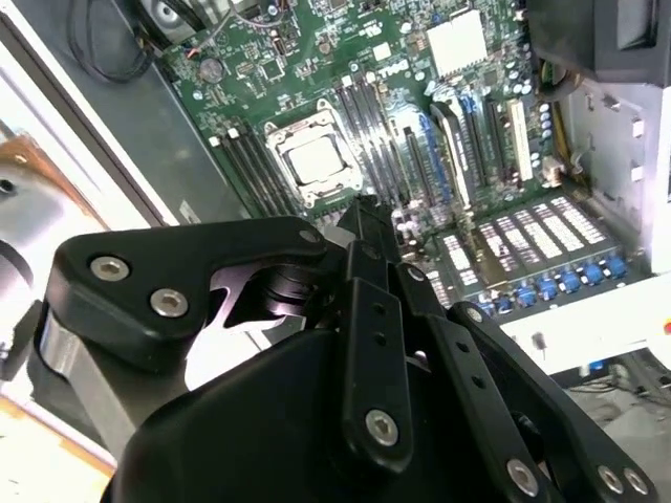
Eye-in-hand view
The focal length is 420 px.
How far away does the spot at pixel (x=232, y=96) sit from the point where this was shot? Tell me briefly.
382 mm, roughly.
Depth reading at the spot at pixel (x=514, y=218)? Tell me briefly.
451 mm, roughly.
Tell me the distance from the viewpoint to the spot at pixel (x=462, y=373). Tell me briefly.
Approximately 84 mm.
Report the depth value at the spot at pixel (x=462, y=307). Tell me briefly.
The spot at pixel (x=462, y=307) sits about 121 mm away.
